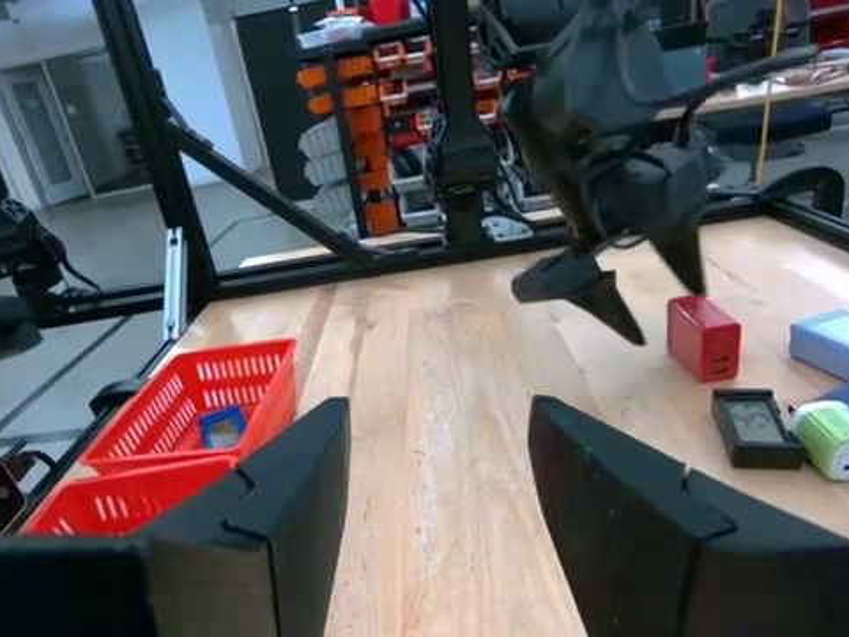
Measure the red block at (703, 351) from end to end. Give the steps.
Physical span ≈ 6.4 cm
Opposite edges: (703, 298), (703, 381)
Span in the image = 381 - 298 = 83 px
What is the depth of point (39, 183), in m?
4.925
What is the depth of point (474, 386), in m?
0.465
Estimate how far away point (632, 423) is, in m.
0.384
